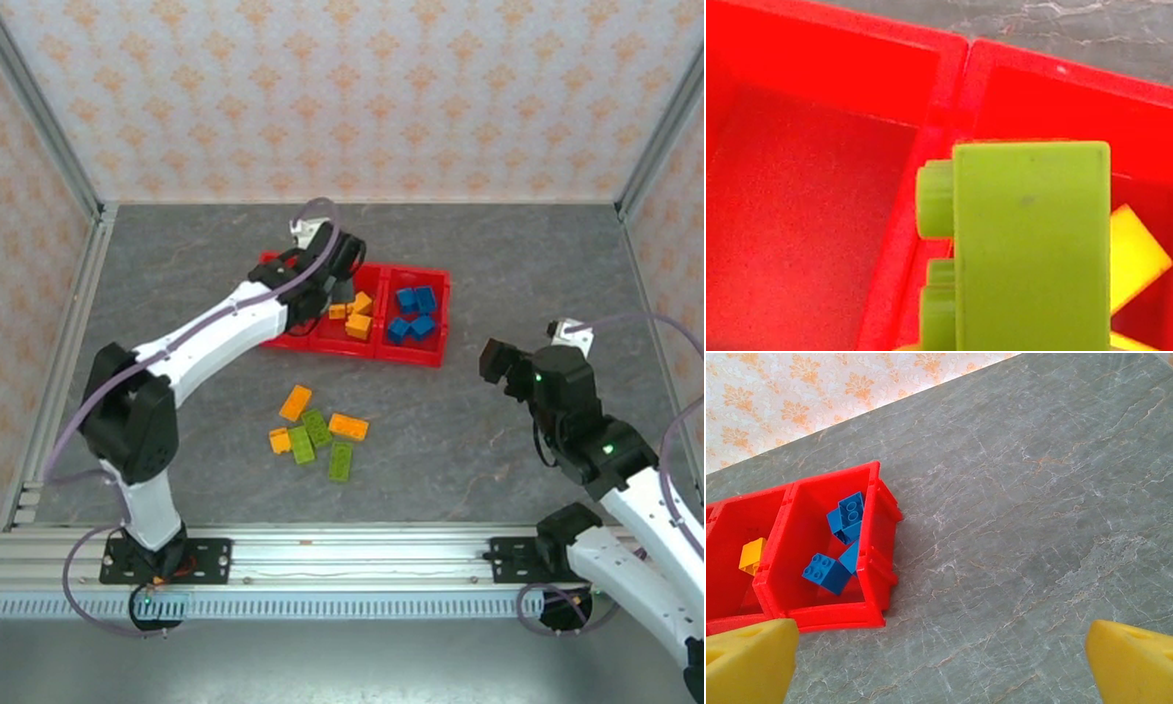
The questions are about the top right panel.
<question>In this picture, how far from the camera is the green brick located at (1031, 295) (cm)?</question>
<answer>The camera is 7.6 cm from the green brick located at (1031, 295).</answer>
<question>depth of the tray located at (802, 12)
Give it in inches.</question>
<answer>I'd estimate 8.6 in.</answer>
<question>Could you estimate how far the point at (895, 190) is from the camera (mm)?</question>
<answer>I'd estimate 276 mm.</answer>
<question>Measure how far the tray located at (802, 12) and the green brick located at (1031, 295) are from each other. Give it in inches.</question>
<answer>Best guess: 6.9 in.</answer>
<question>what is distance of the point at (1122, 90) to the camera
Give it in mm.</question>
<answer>Estimated at 205 mm.</answer>
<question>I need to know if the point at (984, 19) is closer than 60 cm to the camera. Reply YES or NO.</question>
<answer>YES</answer>
